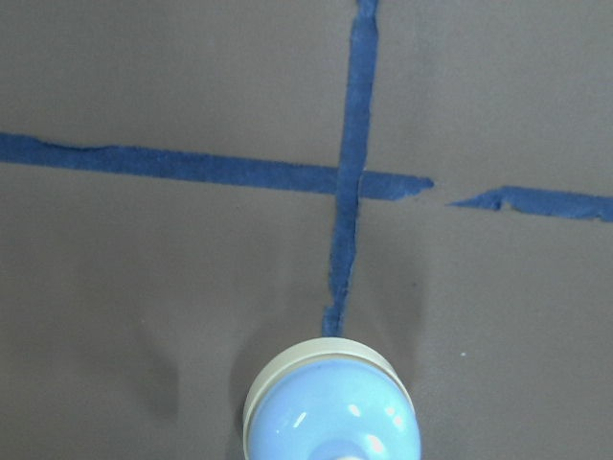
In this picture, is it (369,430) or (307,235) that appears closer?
(369,430)

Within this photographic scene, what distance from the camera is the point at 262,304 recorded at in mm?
168

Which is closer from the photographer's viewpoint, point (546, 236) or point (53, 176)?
point (53, 176)

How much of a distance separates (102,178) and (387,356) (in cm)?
12.5

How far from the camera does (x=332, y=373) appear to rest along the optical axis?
146 mm

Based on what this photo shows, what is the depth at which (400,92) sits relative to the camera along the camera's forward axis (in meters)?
0.165

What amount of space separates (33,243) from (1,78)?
5.8cm

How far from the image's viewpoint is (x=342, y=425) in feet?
0.450

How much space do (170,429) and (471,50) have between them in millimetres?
183

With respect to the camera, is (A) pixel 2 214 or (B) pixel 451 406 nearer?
(A) pixel 2 214

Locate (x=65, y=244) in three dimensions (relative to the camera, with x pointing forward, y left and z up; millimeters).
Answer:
(159, 86, -4)

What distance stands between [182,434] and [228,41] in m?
0.147

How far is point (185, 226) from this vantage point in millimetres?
162

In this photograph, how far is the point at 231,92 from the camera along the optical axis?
0.159 metres

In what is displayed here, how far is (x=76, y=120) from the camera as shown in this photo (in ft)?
0.509

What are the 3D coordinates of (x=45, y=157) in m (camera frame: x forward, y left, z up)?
(0.155, 0.091, 0.026)

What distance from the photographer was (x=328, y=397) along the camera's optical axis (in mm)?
141

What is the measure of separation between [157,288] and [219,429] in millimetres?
60

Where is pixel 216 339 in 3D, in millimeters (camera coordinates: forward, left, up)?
(168, 34, -40)

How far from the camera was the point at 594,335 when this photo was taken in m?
0.184

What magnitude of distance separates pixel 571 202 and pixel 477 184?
0.040 meters
